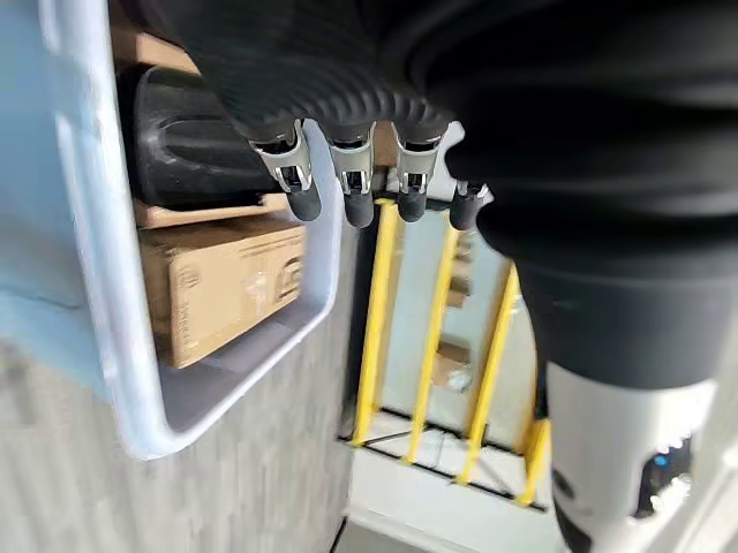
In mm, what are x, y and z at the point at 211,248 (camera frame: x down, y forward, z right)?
(-47, 349, -159)

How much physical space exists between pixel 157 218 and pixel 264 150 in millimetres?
285

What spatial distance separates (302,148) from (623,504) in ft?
0.453

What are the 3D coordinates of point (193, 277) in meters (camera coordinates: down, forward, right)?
(-0.018, 0.332, -0.168)

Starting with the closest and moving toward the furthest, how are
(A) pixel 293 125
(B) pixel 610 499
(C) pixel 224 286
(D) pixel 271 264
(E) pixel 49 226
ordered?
(B) pixel 610 499 < (A) pixel 293 125 < (E) pixel 49 226 < (C) pixel 224 286 < (D) pixel 271 264

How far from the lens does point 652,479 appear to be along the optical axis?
6.0 cm

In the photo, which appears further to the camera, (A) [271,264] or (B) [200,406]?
(A) [271,264]

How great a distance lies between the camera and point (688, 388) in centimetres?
5.4

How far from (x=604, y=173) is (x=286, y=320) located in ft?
1.529

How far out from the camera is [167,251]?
310 millimetres

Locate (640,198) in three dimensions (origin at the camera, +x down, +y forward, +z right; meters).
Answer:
(-0.013, 0.046, 0.034)

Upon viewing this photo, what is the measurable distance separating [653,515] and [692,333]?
0.035 m

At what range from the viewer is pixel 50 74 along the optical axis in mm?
167

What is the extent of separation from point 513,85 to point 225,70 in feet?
0.206

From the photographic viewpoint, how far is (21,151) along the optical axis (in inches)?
7.56

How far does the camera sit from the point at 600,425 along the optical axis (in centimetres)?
6.1

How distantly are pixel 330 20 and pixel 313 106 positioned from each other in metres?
0.027

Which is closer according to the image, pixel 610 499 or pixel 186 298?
pixel 610 499

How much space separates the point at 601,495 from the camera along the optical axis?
65 mm

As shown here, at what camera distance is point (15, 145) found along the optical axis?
192 millimetres

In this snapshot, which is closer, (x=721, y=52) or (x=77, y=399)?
(x=721, y=52)

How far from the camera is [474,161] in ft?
0.200

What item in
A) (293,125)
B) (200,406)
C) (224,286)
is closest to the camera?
(293,125)
